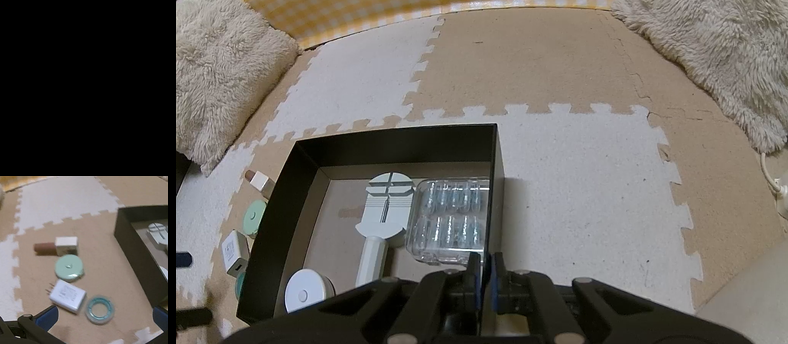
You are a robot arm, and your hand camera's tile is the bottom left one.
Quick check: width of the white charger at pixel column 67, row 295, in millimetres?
51 millimetres

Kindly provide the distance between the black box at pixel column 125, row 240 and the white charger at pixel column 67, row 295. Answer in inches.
5.6 inches

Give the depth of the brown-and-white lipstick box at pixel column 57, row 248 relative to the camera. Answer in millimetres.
241 millimetres

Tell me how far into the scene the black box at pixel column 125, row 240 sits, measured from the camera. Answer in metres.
0.258 metres

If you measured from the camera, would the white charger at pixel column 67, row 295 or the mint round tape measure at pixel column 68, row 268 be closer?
the white charger

